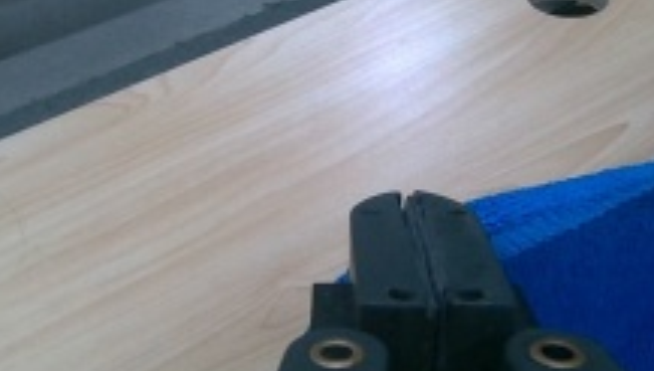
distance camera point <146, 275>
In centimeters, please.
About 28 centimeters
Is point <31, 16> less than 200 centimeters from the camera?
Yes
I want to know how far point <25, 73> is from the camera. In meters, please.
About 1.42 meters
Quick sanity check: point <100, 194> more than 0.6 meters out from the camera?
No
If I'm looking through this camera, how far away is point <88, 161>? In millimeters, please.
About 339 millimeters
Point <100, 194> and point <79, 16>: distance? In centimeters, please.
About 138 centimeters
